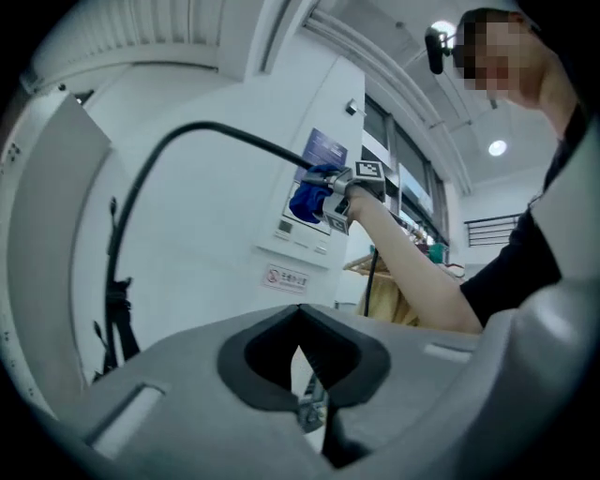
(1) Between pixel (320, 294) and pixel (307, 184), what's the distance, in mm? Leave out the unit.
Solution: 647
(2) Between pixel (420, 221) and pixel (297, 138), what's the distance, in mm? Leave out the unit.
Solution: 2255
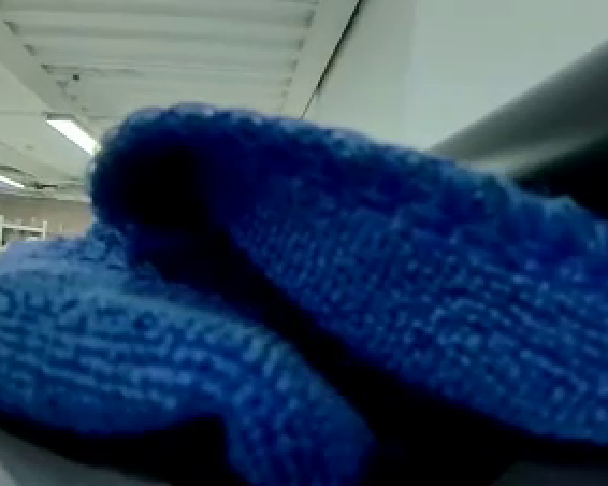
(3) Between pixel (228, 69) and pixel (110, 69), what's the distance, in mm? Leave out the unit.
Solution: 798
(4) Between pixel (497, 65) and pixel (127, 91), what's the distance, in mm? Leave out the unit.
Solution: 2414
